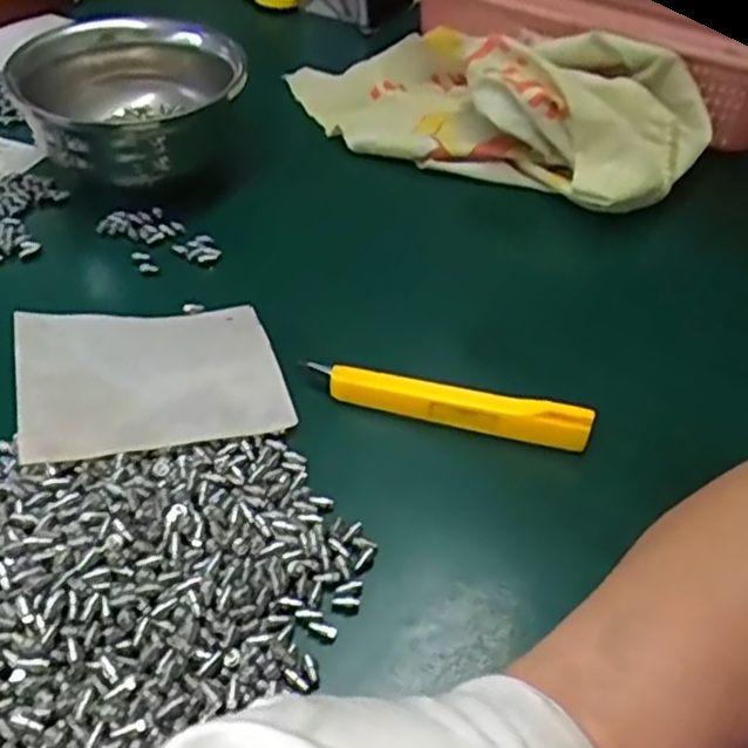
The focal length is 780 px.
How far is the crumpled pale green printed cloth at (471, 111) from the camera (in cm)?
48.6
